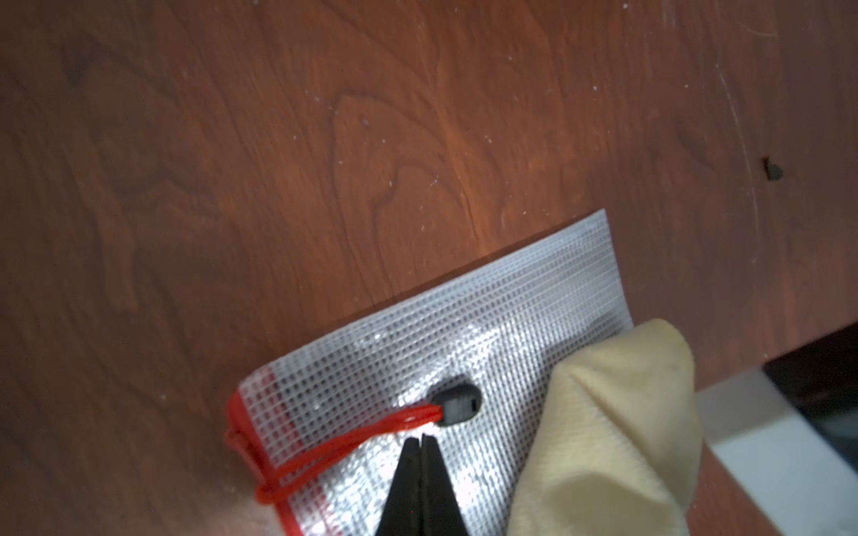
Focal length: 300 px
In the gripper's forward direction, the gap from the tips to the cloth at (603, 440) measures 1.5 centimeters.
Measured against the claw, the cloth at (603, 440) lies right.
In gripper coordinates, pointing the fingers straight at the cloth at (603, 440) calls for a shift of 7.0 centimeters right and 2.1 centimeters down.
